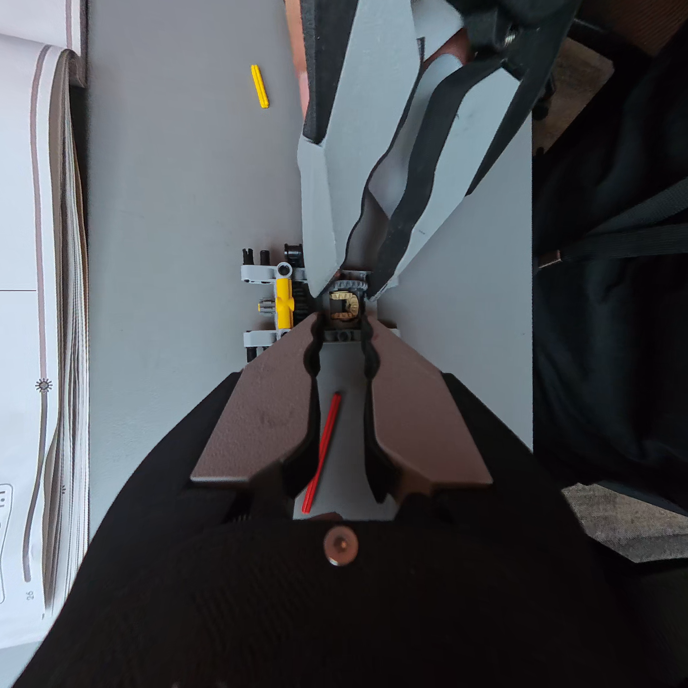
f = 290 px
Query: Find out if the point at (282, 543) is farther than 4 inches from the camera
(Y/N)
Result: N
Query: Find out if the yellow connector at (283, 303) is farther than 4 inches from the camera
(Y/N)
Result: Y
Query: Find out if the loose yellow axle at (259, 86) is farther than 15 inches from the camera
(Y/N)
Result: N
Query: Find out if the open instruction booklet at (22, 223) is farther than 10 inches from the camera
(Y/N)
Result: N
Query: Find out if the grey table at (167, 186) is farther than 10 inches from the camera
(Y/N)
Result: N
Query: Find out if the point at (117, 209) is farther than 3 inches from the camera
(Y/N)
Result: Y
